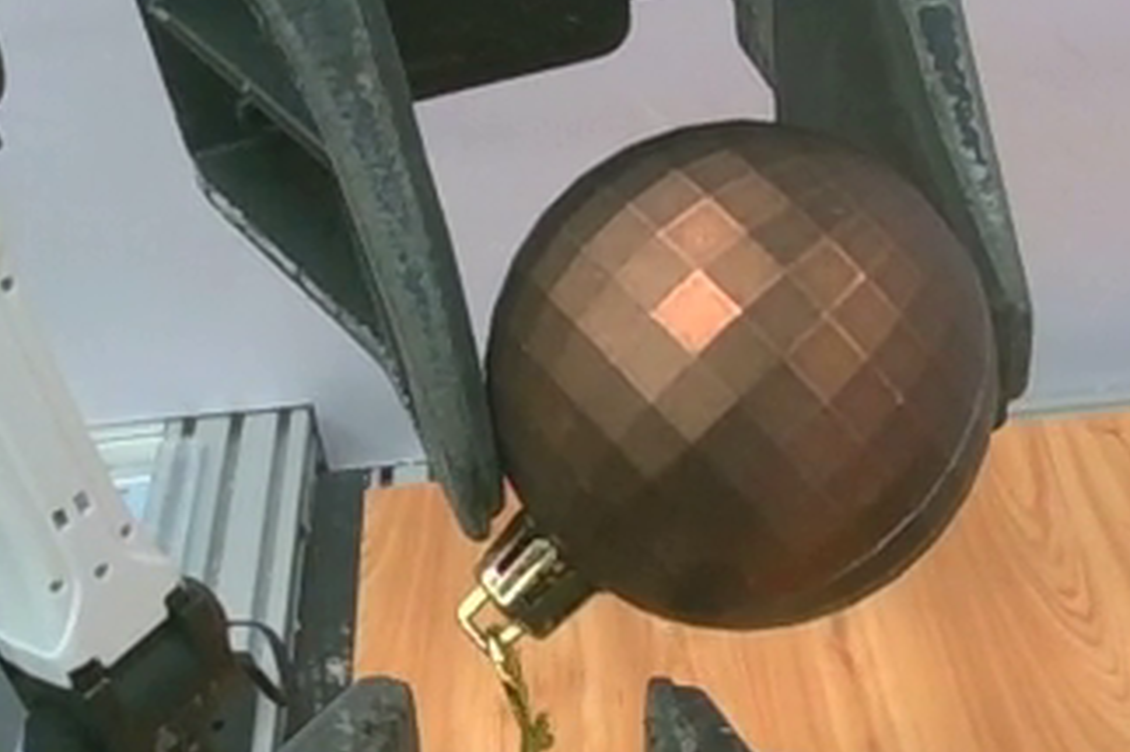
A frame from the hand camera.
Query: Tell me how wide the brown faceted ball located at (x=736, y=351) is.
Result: 4.5 centimeters.
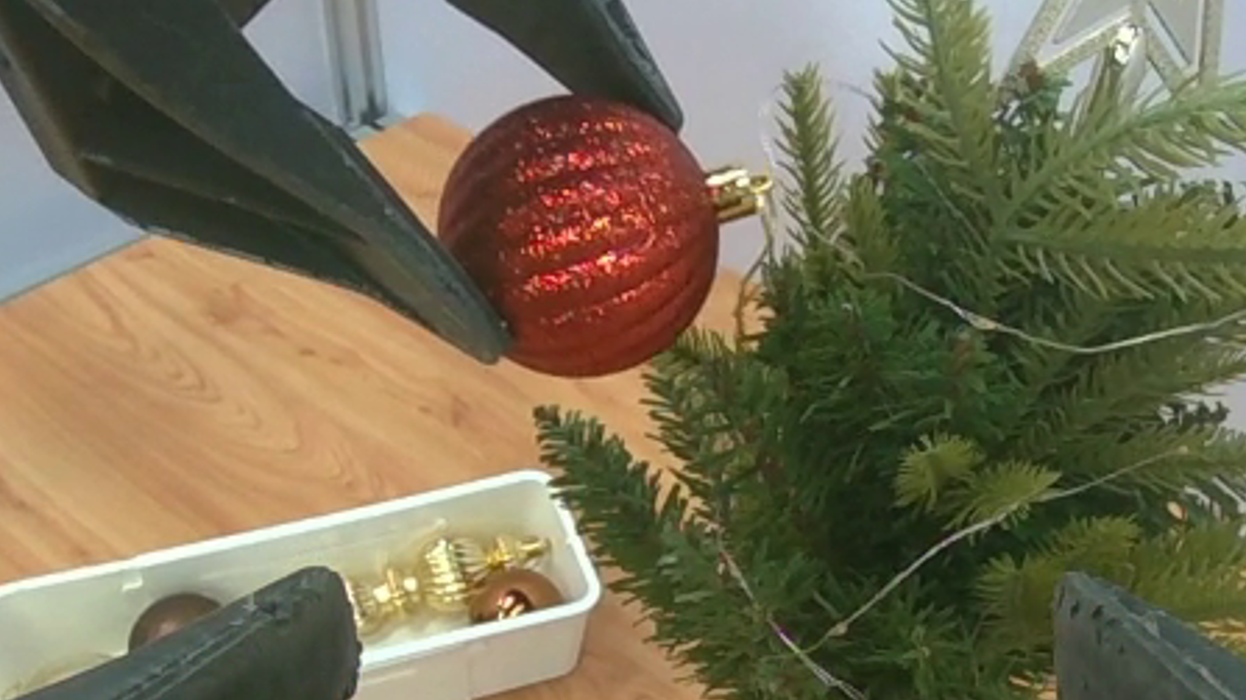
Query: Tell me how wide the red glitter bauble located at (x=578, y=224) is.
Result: 4.9 centimeters.
